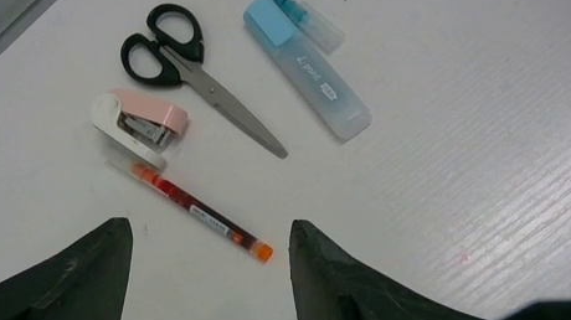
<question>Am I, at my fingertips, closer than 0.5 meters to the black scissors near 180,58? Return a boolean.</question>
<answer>True</answer>
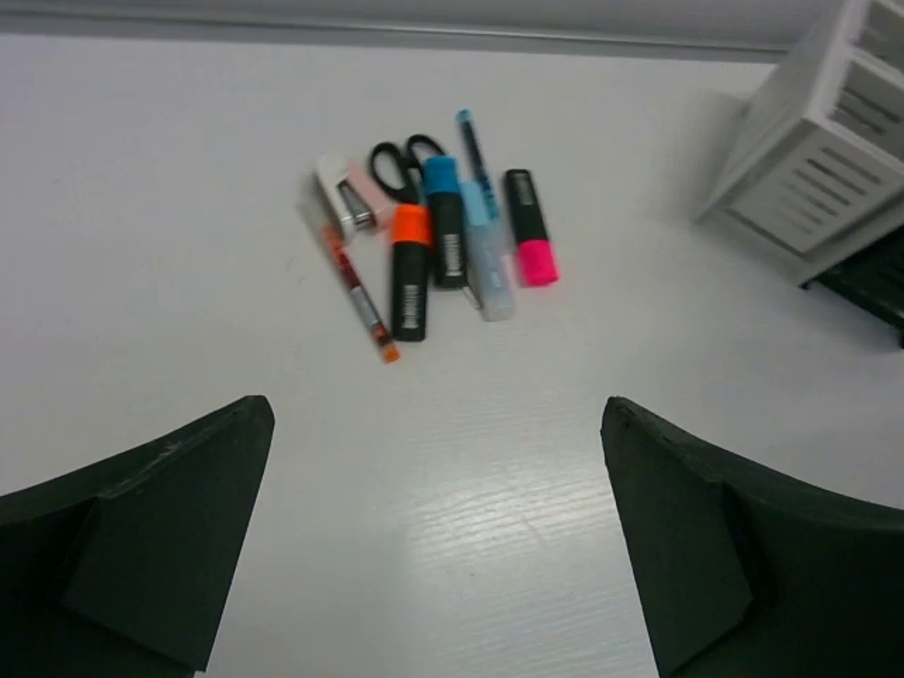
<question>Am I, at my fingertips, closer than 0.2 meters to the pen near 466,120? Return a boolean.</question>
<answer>False</answer>
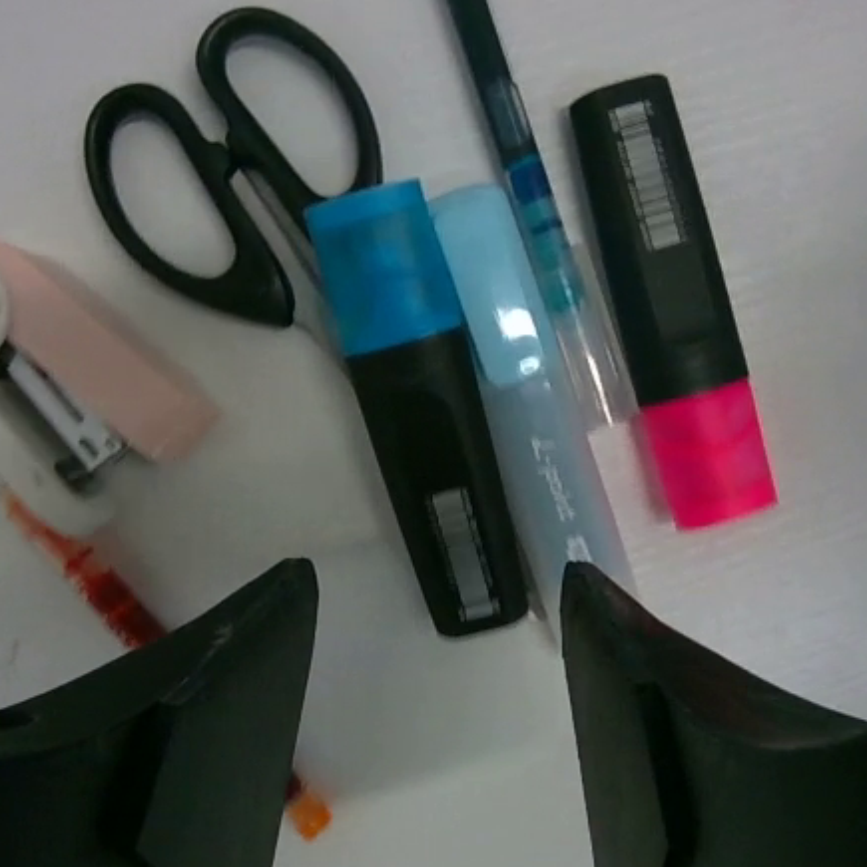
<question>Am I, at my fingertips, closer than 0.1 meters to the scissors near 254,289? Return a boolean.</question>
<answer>True</answer>
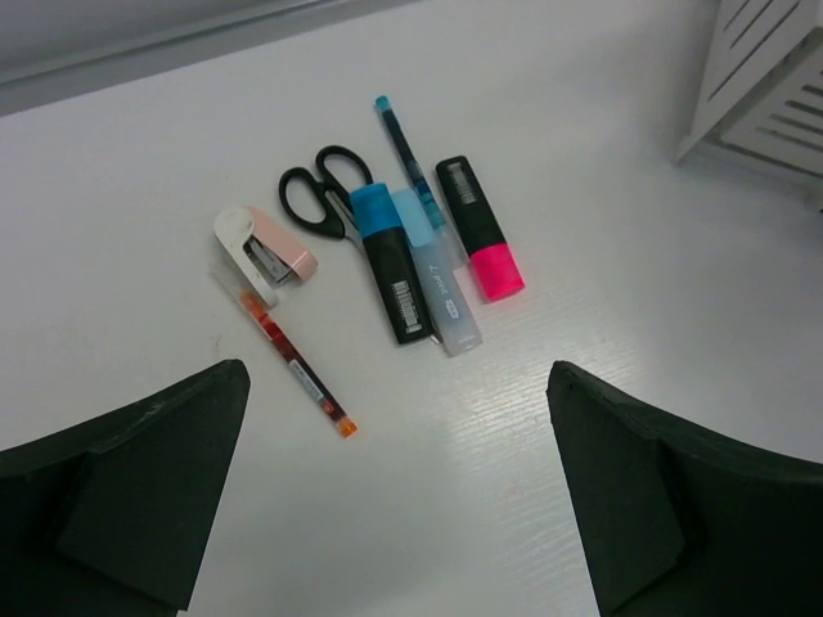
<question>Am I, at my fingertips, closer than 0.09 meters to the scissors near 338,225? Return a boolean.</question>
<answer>False</answer>
